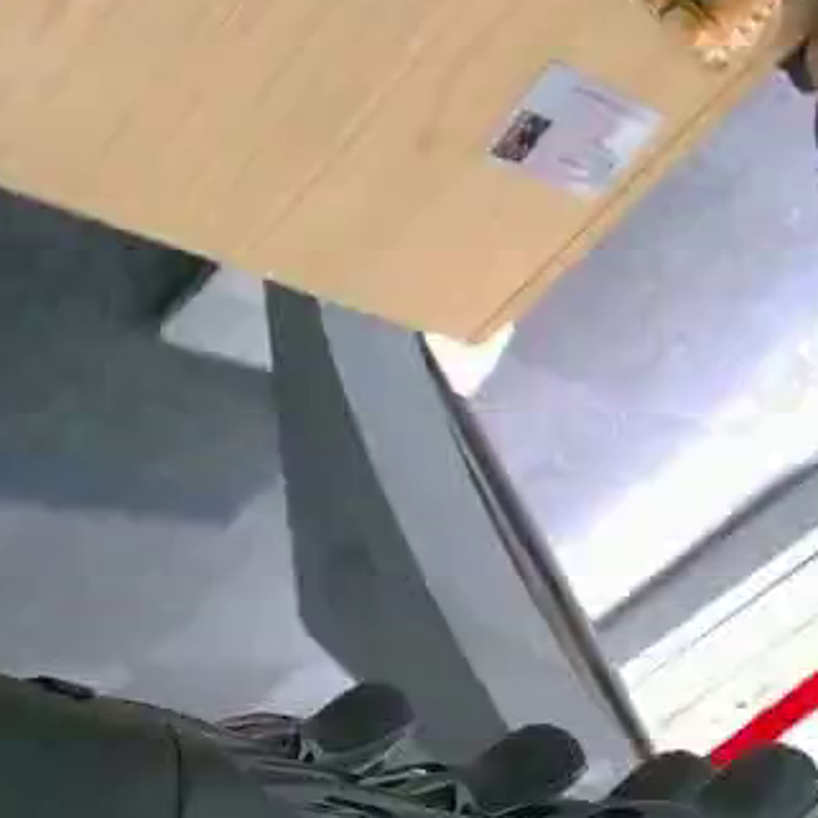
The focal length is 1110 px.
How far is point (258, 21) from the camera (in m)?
0.39
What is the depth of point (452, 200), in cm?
51.4
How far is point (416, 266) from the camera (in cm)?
54.2
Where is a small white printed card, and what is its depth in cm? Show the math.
Location: (572, 131)
Endpoints: (550, 183), (601, 83)
Span in pixels = sqrt((601 - 550)**2 + (183 - 83)**2) = 112 px
Physical span ~ 5.3 cm
Distance = focal length * physical span / span in pixels = 1110 * 5.3 / 112 = 52.5 cm
